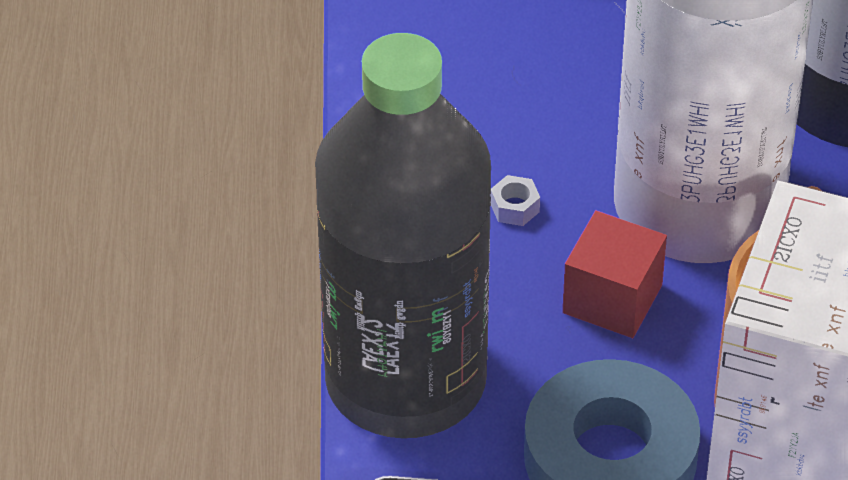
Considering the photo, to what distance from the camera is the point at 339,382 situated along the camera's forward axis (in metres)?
1.221

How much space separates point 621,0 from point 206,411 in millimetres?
818

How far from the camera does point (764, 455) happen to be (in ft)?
3.464

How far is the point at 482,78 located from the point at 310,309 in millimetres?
852

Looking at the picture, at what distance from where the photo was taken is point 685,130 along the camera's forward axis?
122.8 centimetres

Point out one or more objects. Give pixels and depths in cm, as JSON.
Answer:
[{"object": "cube", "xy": [614, 274], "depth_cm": 124.3}]

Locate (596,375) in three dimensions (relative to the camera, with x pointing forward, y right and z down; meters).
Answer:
(1.226, 0.071, 0.056)

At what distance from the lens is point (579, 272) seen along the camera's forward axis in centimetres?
124.6

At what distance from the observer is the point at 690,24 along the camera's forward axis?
3.877ft

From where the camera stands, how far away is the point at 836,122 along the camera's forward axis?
1.324 metres

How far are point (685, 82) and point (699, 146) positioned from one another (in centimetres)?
3.7

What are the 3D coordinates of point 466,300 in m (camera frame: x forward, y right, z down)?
(1.176, 0.017, 0.024)

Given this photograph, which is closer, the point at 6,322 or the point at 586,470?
the point at 586,470

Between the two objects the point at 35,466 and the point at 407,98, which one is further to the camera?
the point at 35,466

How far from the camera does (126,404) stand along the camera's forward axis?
2140 millimetres

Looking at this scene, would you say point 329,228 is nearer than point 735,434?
No

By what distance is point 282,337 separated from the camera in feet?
7.152

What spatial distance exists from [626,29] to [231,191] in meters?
1.071
